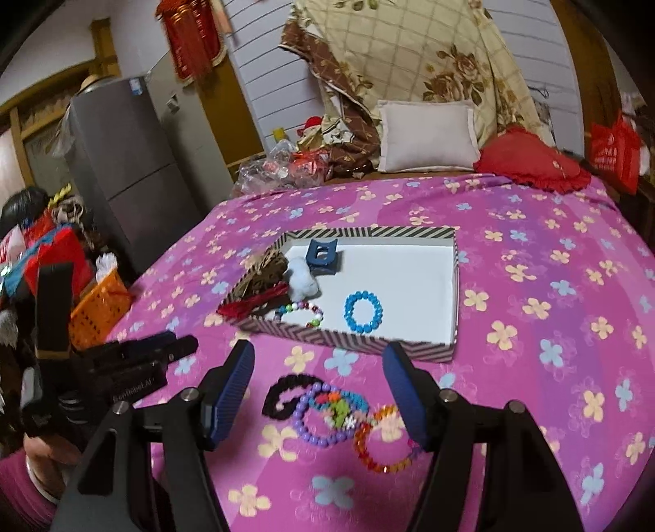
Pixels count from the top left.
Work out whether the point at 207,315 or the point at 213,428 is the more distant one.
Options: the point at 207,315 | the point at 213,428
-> the point at 207,315
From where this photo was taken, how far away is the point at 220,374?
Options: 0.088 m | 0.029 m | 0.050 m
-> 0.088 m
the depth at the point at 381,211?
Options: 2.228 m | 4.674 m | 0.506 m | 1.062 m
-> 0.506 m
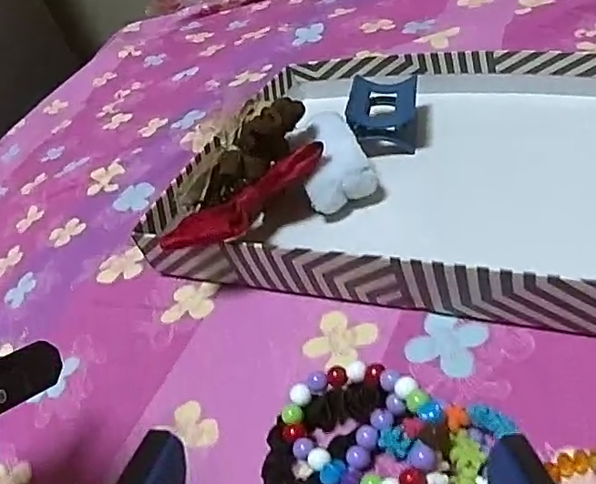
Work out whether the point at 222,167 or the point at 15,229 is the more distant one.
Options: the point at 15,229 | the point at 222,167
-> the point at 15,229
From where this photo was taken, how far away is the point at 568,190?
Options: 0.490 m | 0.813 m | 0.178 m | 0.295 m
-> 0.295 m
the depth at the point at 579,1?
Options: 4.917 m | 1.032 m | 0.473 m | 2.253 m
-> 0.473 m
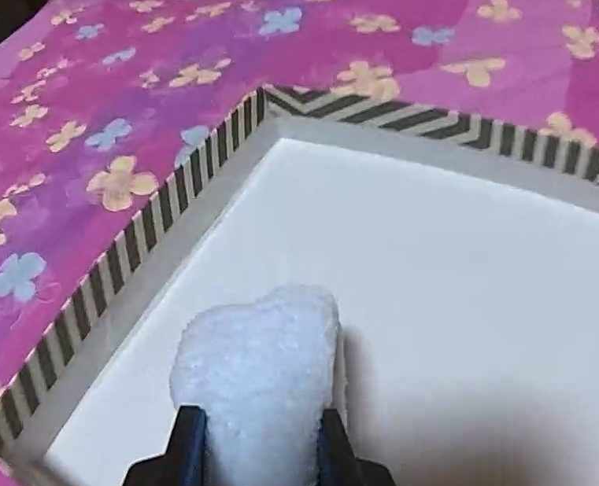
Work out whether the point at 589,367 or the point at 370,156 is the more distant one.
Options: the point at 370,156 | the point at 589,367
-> the point at 370,156
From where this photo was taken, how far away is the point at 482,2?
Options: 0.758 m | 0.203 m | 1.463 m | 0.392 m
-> 0.392 m
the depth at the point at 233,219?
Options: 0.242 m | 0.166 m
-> 0.242 m
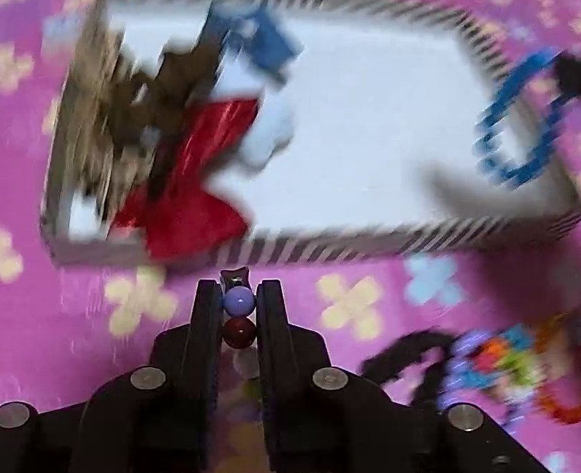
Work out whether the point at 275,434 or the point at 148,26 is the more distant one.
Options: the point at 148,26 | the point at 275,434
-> the point at 148,26
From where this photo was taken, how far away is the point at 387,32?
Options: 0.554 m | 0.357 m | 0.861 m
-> 0.357 m
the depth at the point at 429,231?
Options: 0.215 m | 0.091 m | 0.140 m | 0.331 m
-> 0.215 m
